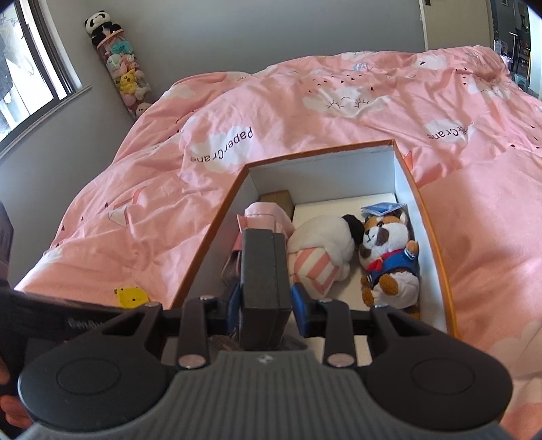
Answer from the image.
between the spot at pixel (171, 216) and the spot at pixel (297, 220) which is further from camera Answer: The spot at pixel (171, 216).
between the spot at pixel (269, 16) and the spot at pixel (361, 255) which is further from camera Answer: The spot at pixel (269, 16).
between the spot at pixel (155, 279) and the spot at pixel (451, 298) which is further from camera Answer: The spot at pixel (155, 279).
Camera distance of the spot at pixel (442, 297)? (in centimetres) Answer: 14.3 cm.
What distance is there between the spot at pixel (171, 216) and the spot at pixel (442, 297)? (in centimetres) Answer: 44.6 cm.
